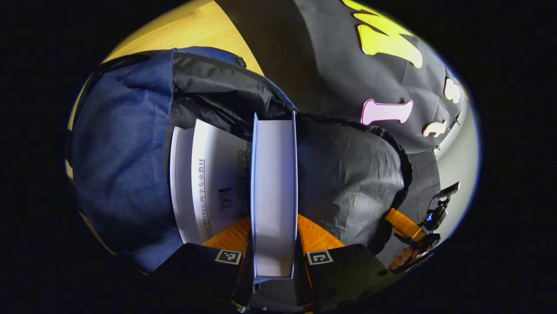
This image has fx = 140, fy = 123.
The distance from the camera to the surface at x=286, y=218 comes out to 10.2 cm.
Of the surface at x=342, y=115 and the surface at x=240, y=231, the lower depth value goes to the surface at x=240, y=231.
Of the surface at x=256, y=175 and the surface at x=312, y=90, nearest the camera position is the surface at x=256, y=175.
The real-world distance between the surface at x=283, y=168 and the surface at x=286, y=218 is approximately 4.7 cm.
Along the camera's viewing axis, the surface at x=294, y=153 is 11.1 cm out.
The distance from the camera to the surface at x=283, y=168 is 11.1 cm.
